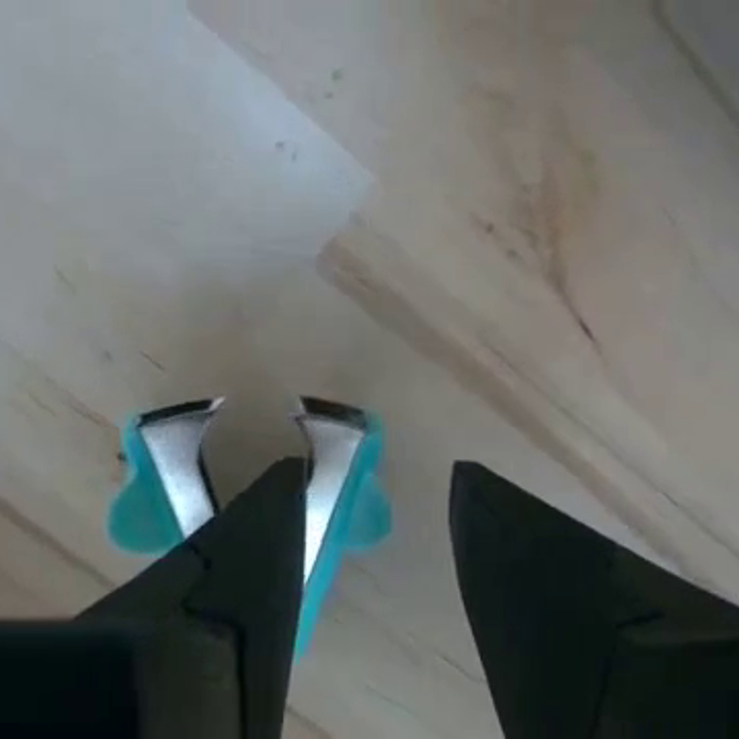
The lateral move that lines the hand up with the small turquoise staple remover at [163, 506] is 3.7 centimetres left.
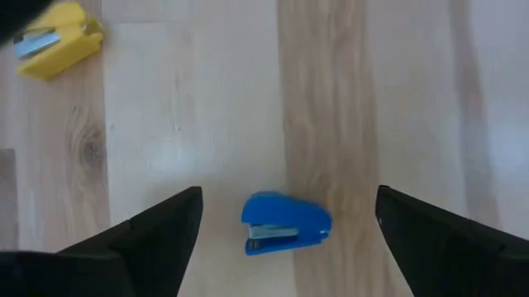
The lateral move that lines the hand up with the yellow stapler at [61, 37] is 10.0 centimetres left.
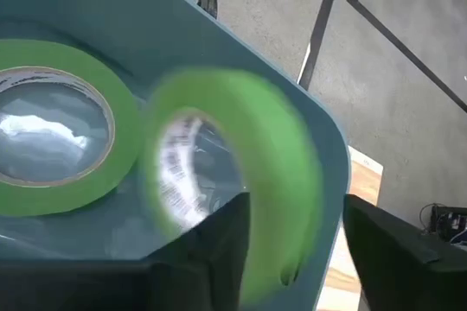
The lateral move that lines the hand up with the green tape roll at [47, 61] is 16.9 centimetres left.
